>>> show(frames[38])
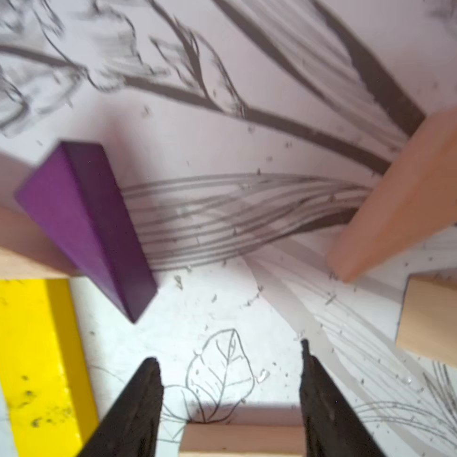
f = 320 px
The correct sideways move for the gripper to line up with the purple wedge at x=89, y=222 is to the left.
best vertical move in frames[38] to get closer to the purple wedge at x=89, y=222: up
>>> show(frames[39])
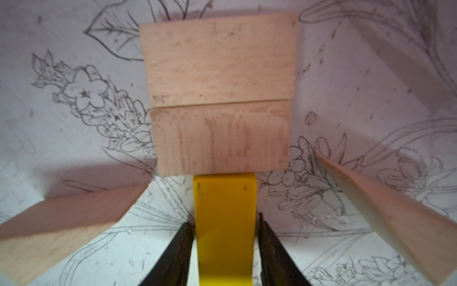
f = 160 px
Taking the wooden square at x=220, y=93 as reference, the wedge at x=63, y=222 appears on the left side in the photo.
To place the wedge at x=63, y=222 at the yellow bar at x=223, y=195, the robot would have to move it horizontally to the right in the image.
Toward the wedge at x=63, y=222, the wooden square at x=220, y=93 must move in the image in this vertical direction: down.
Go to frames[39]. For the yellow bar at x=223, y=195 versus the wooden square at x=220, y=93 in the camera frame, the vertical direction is down.
